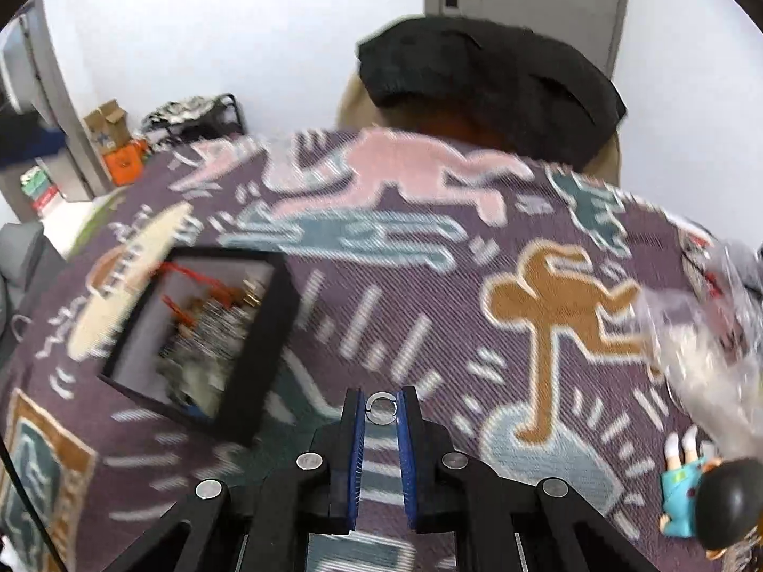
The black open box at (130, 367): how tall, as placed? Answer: 59 millimetres
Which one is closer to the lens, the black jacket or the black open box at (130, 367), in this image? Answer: the black open box
